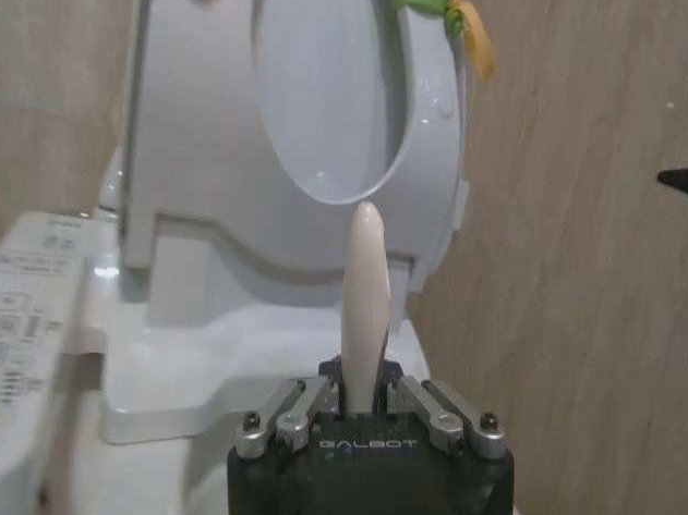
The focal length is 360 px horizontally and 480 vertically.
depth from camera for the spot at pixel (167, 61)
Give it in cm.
Approx. 29 cm.
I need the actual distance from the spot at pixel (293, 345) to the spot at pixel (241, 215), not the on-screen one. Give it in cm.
Approx. 13 cm.
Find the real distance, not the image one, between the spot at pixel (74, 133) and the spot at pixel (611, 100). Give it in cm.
Approx. 87 cm.
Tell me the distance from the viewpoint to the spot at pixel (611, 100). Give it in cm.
Approx. 58 cm.
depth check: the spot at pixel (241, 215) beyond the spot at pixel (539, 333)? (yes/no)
No.
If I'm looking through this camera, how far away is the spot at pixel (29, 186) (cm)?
Approx. 55 cm.
